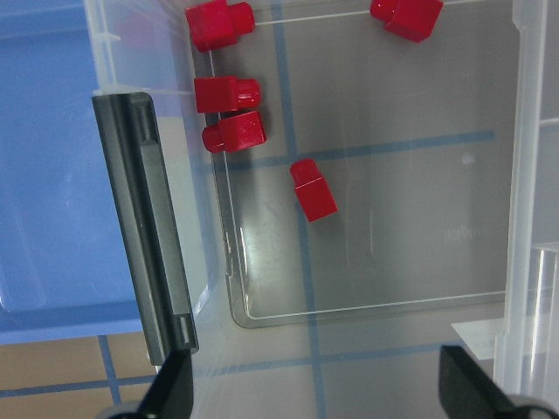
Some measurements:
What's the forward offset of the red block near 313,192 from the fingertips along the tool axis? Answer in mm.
234 mm
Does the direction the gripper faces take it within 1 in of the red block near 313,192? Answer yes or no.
no
